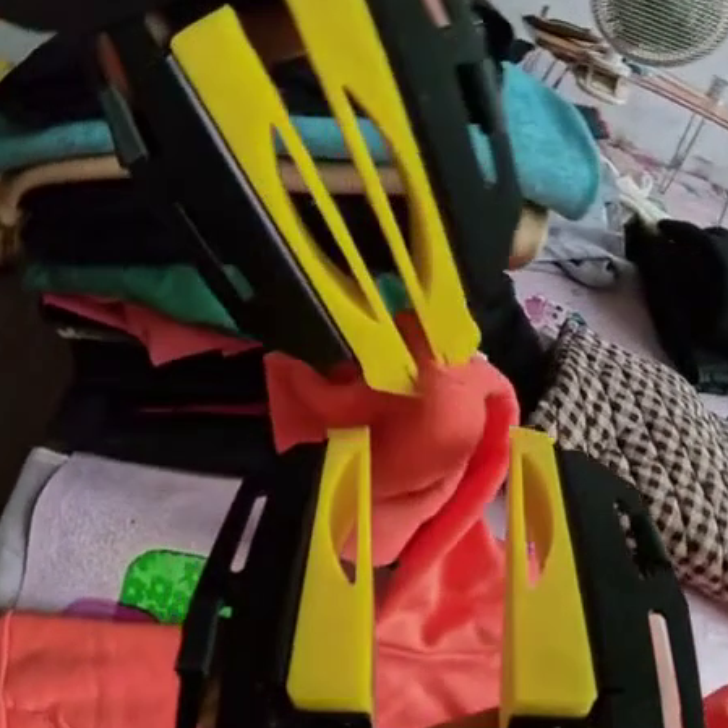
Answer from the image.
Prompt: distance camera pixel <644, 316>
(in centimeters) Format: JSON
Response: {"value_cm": 70.0}

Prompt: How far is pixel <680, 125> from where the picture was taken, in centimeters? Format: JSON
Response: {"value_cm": 102.2}

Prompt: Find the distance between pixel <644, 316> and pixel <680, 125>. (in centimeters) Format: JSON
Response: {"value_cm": 81.7}

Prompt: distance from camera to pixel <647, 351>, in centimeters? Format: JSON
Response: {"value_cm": 65.2}

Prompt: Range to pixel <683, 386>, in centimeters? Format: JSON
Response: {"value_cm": 52.1}

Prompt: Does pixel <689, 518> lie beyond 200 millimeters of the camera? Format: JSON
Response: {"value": true}

